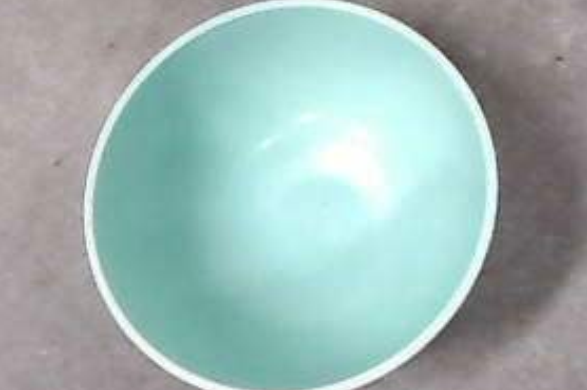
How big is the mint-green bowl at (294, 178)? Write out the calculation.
Physical size ~ 12.2 cm
Edges: (141, 349), (438, 53)
Apparent size = sqrt((438 - 141)**2 + (349 - 53)**2) = 419 px
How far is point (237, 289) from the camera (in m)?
0.325
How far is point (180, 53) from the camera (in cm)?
30.0
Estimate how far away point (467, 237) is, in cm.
26.9
